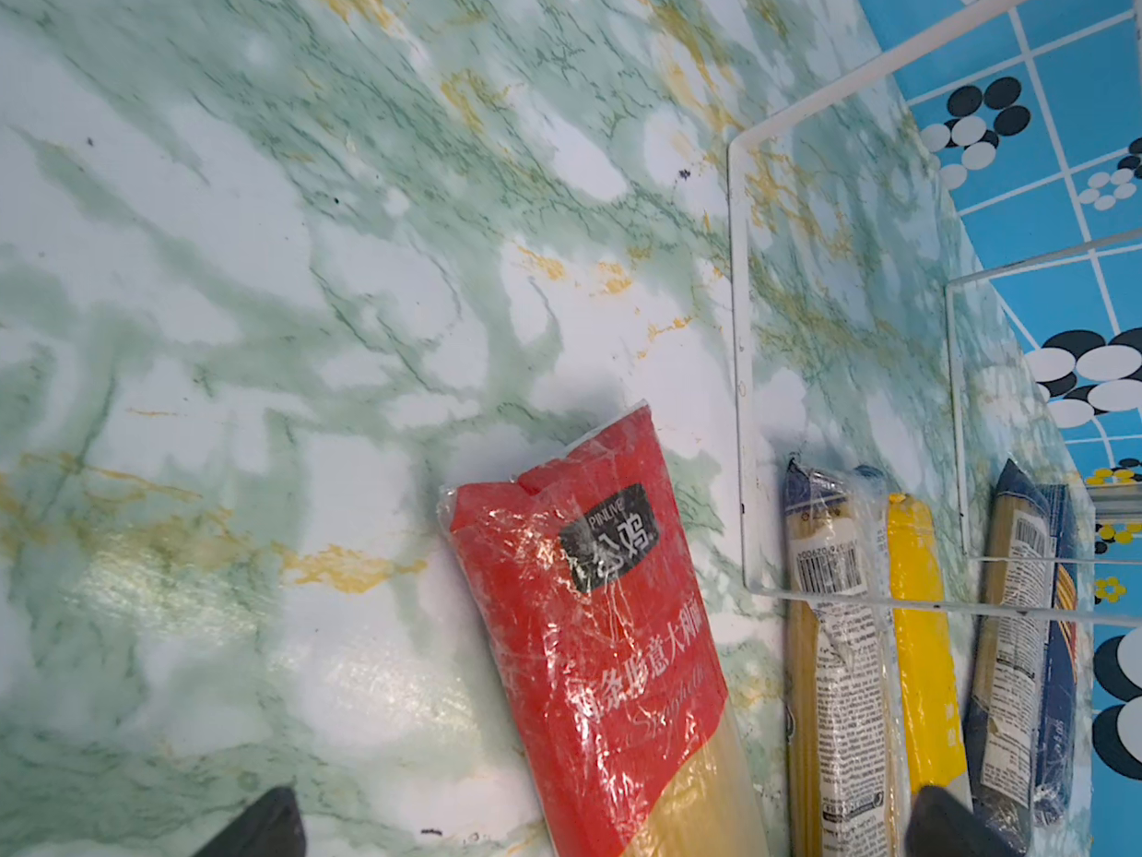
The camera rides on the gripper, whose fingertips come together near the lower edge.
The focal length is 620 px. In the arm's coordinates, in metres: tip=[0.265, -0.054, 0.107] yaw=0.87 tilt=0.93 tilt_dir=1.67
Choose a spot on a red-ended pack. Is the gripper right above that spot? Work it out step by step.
Red-ended pack: at (572, 539)
Going straight down, the gripper lands at: (344, 709)
Offset right in the picture ≈ 0.052 m
Offset up in the picture ≈ 0.042 m
Picture right, in the arm's axes = (cos(yaw), sin(yaw)) = (cos(0.87), sin(0.87)) = (0.645, 0.764)
Picture up, in the arm's axes = (-sin(yaw), cos(yaw)) = (-0.764, 0.645)
Move = offset right × picture right + offset up × picture up = 0.052 × (0.645, 0.764) + 0.042 × (-0.764, 0.645) = (0.001, 0.067) m
New position = tip + move = (0.265, -0.054) + (0.001, 0.067) = (0.266, 0.013) m
Distance to move = √(0.001² + 0.067²) = 0.067 m
Lined up (within 0.02 m)? 0.067 ≥ 0.02, so no
